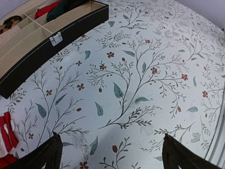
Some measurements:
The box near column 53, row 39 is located 0.219 m from the end effector's fingertips.
